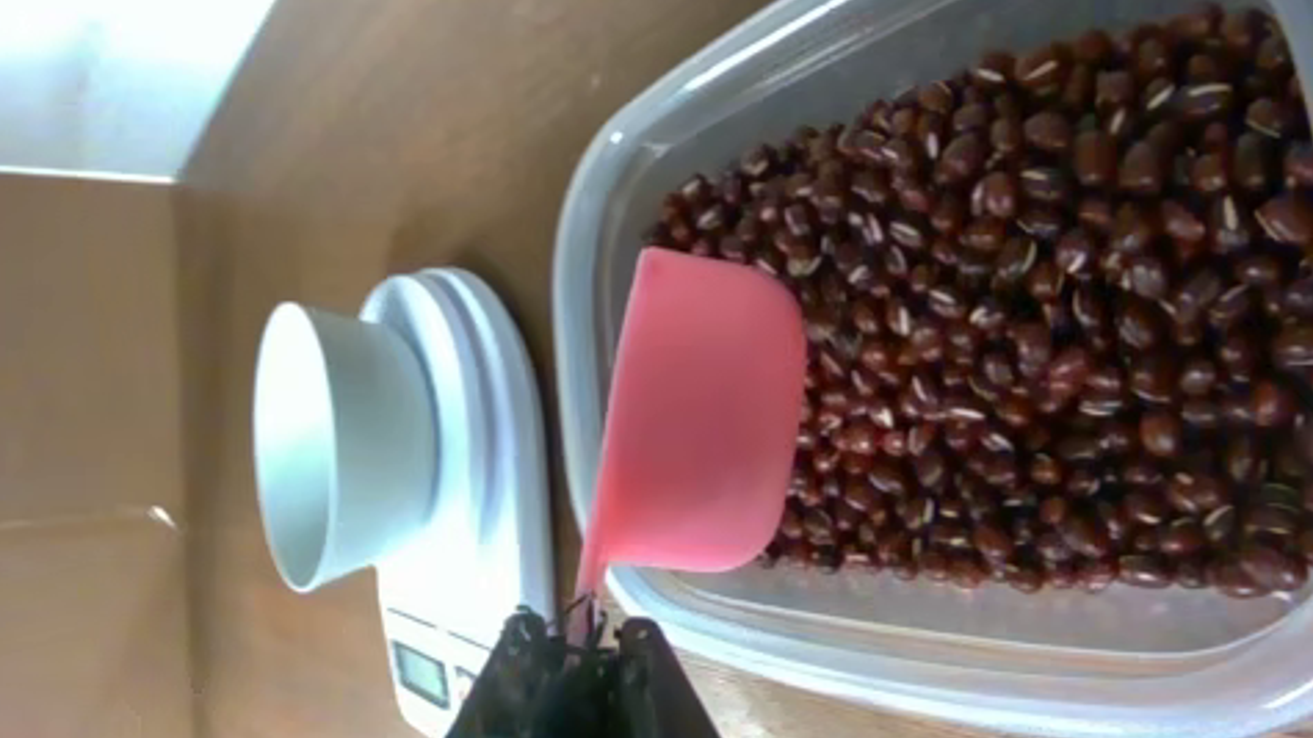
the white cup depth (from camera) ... 33.1cm.
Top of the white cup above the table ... 8.7cm.
